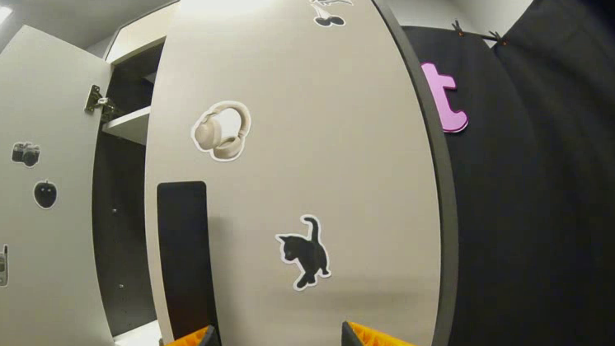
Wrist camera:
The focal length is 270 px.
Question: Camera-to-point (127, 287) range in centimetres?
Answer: 37.4

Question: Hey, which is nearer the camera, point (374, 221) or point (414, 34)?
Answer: point (374, 221)

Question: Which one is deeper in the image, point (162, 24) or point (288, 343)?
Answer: point (162, 24)

